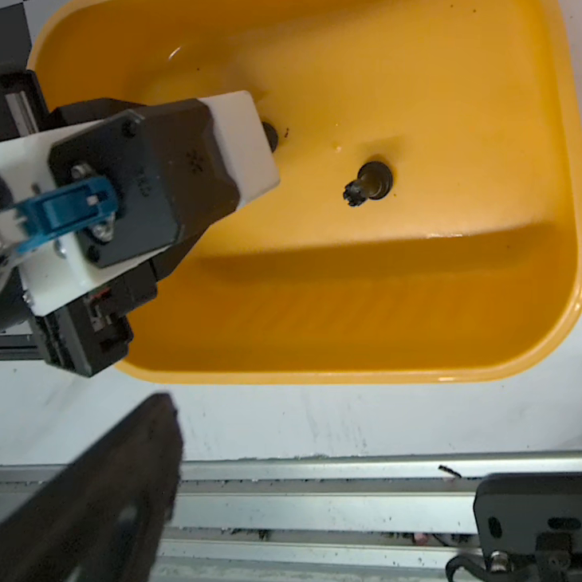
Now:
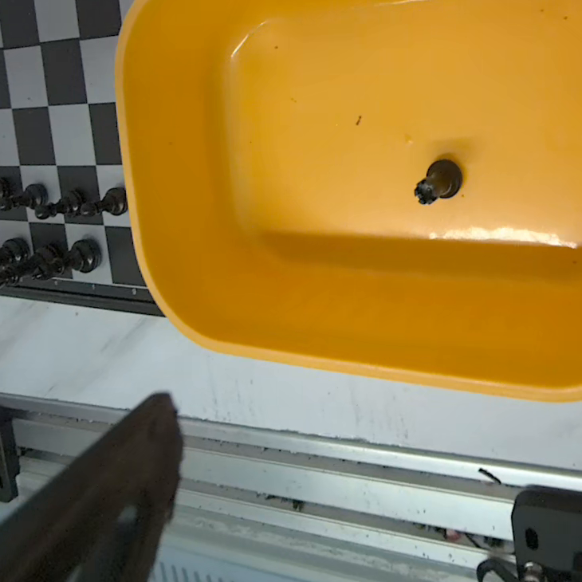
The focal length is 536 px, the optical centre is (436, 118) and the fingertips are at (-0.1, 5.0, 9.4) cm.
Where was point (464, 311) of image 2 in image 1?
[405, 308]
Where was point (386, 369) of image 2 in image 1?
[334, 374]
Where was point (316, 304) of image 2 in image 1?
[259, 322]
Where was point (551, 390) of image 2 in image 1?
[488, 368]
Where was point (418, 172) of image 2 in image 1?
[348, 176]
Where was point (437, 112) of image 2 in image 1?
[362, 116]
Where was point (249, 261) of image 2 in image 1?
[189, 289]
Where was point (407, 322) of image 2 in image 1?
[348, 326]
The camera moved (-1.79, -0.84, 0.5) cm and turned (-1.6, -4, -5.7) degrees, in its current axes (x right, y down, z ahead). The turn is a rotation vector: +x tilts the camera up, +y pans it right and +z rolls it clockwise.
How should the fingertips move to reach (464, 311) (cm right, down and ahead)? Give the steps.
In image 1: (405, 308)
Lens distortion: small
Corrected for the turn = (405, 308) rotated by (1.6, 4, 5.7) degrees = (425, 289)
Disparity in x = 425 - 464 = -39 px
Pixels from centre = 425 - 436 = -11 px
Depth = (focal length * move right - pixels from centre * move ahead) / disparity = (536 * (-1.79) - (-11) * 0.5) / (-39) = (-959.44 - (-5.5)) / (-39) = -953.94 / (-39) = 24.5 cm
Right of the camera ~ 1.3 cm
Down from the camera ~ 8.3 cm
From the fingertips = (right, down, depth) - fingertips = (1.3, 8.3, 24.5) - (-0.1, 5.0, 9.4) = (1.4, 3.3, 15.1) cm
Would closing now pinch that exact spot? no
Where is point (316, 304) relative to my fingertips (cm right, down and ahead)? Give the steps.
In image 1: (259, 322)
Lens distortion: small
Corrected for the turn = (259, 322) rotated by (1.6, 4, 5.7) degrees = (283, 285)
Disparity in x = 283 - 316 = -33 px
Pixels from centre = 283 - 436 = -153 px
Depth = (focal length * move right - pixels from centre * move ahead) / disparity = (536 * (-1.79) - (-153) * 0.5) / (-33) = (-959.44 - (-76.5)) / (-33) = -882.94 / (-33) = 26.8 cm
Right of the camera ~ -6.0 cm
Down from the camera ~ 8.7 cm
From the fingertips = (right, down, depth) - fingertips = (-6.0, 8.7, 26.8) - (-0.1, 5.0, 9.4) = (-5.9, 3.7, 17.4) cm
Would closing now pinch that exact spot? no
